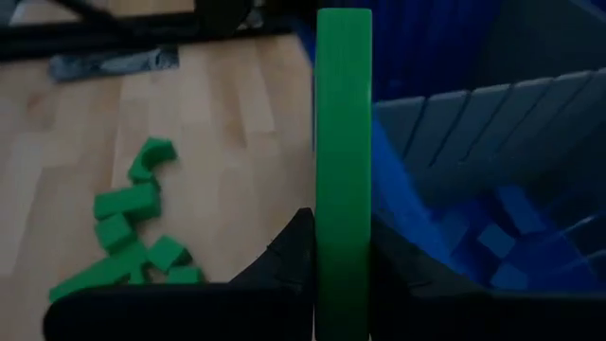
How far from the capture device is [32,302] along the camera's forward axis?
29.9 centimetres

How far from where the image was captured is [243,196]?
14.92 inches

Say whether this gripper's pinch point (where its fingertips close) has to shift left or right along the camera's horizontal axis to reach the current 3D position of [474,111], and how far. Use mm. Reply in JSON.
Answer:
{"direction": "right", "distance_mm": 120}

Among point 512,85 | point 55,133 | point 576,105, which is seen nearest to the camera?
point 512,85

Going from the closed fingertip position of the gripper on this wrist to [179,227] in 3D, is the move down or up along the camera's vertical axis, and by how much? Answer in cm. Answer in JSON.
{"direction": "down", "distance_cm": 4.6}

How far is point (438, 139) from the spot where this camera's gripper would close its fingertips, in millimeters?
181

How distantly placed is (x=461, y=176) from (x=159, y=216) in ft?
1.10

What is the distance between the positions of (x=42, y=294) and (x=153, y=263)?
0.12 metres

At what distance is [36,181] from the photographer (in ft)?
1.23

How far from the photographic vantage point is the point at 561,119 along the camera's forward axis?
10.79 inches

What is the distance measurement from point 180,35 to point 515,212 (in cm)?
56.3

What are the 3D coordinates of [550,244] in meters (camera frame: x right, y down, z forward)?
(0.271, 0.081, 0.336)

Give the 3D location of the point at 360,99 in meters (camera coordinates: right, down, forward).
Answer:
(0.015, -0.020, 0.084)

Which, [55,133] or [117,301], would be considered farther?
[55,133]

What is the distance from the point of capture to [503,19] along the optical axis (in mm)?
354

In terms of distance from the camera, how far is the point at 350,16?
0.09 meters

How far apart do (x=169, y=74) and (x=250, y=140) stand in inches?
7.70

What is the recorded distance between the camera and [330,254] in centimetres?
8.2

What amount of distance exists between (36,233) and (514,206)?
0.54m

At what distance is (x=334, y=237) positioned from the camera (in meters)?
0.08

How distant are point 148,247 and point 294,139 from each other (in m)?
0.23

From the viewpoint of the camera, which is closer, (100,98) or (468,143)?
(468,143)

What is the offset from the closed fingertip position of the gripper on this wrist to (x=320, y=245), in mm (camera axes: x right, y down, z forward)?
(-6, 1, -27)

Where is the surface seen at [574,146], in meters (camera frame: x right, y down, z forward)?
(0.277, -0.026, 0.314)

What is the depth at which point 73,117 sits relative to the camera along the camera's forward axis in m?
0.43

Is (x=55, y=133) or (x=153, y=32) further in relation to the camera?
(x=153, y=32)

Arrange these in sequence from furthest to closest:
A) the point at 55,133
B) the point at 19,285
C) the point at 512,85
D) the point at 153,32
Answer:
the point at 153,32 > the point at 55,133 > the point at 19,285 > the point at 512,85
